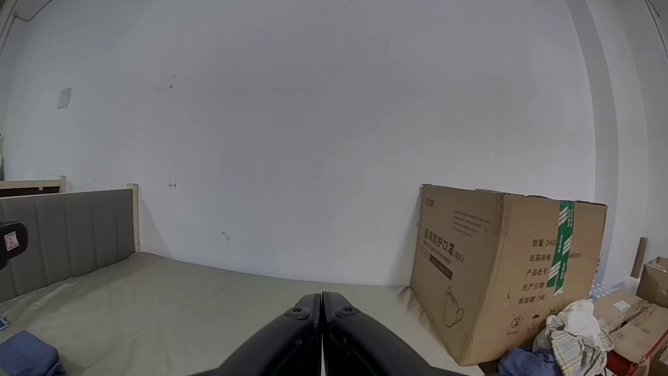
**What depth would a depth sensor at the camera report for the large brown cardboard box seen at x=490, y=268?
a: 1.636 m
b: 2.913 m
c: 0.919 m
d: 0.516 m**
d

